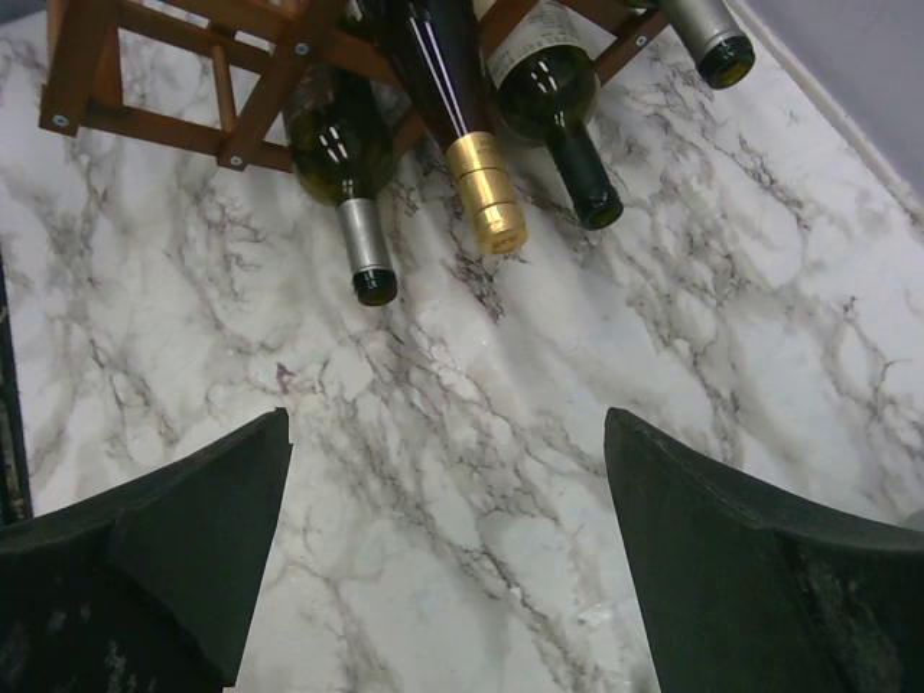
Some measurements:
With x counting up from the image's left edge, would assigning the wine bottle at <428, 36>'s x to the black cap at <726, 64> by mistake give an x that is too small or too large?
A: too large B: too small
B: too small
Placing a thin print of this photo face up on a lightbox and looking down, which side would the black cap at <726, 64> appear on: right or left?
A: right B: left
A: right
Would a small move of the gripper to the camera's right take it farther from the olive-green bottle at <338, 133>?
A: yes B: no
A: yes
